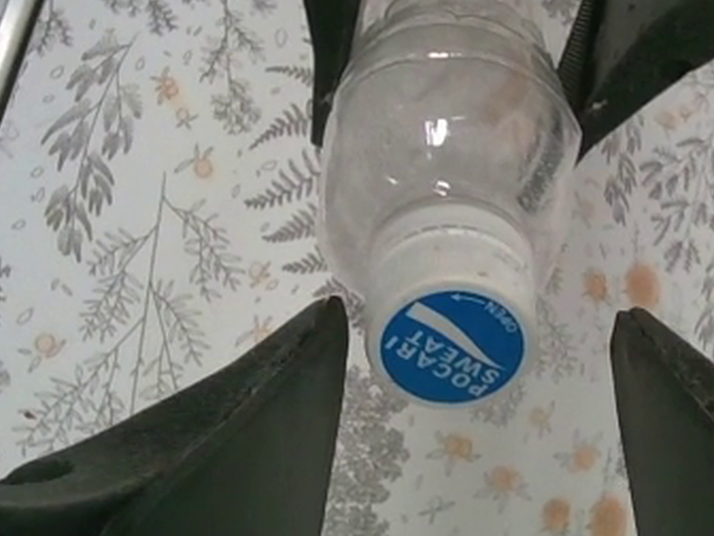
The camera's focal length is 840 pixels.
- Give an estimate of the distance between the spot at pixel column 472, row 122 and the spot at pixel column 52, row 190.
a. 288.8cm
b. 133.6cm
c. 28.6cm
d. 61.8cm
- c
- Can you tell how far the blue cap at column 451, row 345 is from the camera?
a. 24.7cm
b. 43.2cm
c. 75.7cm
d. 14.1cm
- d
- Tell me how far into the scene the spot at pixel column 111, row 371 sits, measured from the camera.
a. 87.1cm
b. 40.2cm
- b
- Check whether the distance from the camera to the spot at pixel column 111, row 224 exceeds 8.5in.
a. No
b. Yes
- b
